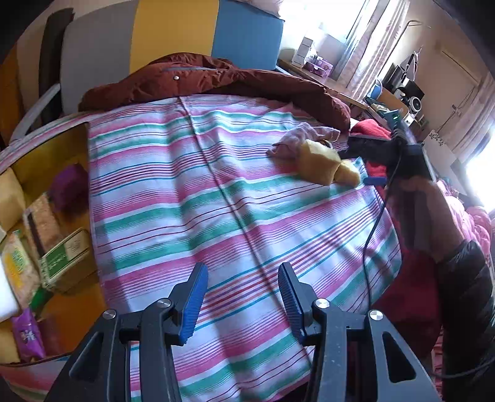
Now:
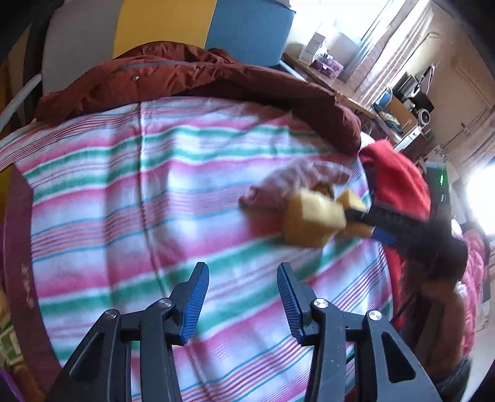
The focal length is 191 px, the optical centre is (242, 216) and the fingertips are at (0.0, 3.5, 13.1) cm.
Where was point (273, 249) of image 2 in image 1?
[295, 181]
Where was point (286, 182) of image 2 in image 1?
[296, 136]
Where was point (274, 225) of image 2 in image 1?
[293, 169]
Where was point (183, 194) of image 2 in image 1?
[229, 146]
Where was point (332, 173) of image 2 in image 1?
[326, 132]
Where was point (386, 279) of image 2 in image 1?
[386, 215]
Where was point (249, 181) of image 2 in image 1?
[270, 142]
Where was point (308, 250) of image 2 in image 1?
[318, 185]
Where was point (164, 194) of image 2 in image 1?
[218, 143]
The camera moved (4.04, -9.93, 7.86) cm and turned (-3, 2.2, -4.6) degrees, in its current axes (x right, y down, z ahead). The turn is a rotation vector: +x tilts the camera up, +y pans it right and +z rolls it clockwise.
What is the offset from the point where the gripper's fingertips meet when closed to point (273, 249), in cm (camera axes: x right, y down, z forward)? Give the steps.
Same point in image 1: (295, 181)
Lens distortion: small
Without the rotation = (295, 181) rotated by (3, -2.2, 4.6) degrees = (291, 175)
Parallax in y = 175 − 249 = -74 px
Pixels from centre = 175 − 216 = -41 px
Depth = (focal length × move down − pixels from centre × move ahead) ÷ parallax = (191 × (-9.93) − (-41) × 7.86) ÷ (-74) = (-1896.63 − (-322.26)) ÷ (-74) = -1574.37 ÷ (-74) = 21.3 cm
Right of the camera = (x − centre x) × depth ÷ focal length = (273 − 242) × 21.3 ÷ 191 = 3.5 cm
Down from the camera = (y − centre y) × depth ÷ focal length = (249 − 216) × 21.3 ÷ 191 = 3.7 cm
Offset = (right, down, depth) − fingertips = (3.5, 3.7, 21.3) − (0.0, 3.5, 13.1) = (3.5, 0.2, 8.2) cm
Between the fingers? no
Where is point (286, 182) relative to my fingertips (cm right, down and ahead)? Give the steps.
Same point in image 1: (296, 136)
Lens distortion: too large to triangulate
Depth by eye ≈ 19.4 cm
Right of the camera ≈ 4.6 cm
Down from the camera ≈ -3.6 cm
Offset = (right, down, depth) − fingertips = (4.6, -3.6, 19.4) − (0.0, 3.5, 13.1) = (4.6, -7.1, 6.3) cm
Between the fingers? no
